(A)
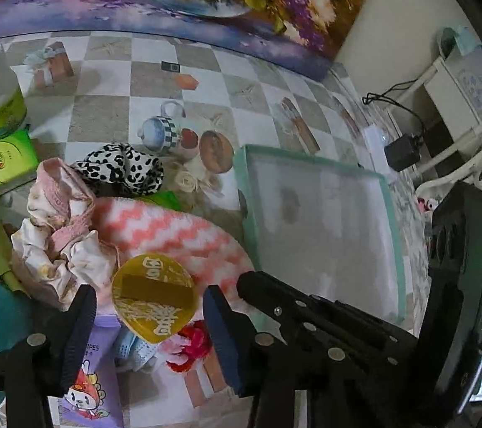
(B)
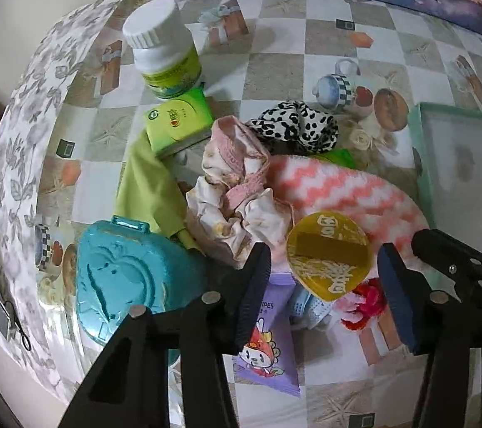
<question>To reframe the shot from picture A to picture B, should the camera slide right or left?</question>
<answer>left</answer>
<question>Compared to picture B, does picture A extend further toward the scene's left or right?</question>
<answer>right</answer>
